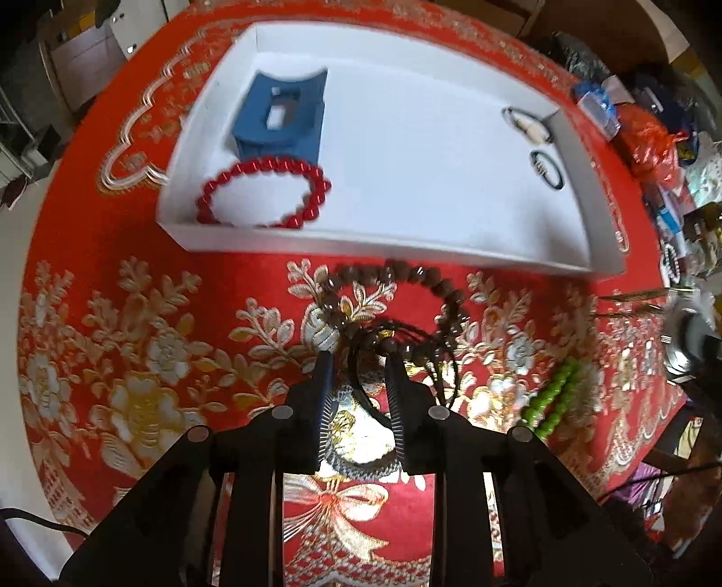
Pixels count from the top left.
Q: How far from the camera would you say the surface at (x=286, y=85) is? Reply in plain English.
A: About 13.4 cm.
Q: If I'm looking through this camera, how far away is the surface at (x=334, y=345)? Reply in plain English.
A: I'd estimate 13.4 cm.
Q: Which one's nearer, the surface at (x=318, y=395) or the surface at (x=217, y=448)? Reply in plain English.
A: The closer one is the surface at (x=217, y=448).
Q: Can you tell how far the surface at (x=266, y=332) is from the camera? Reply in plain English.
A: Roughly 12.8 cm from the viewpoint.
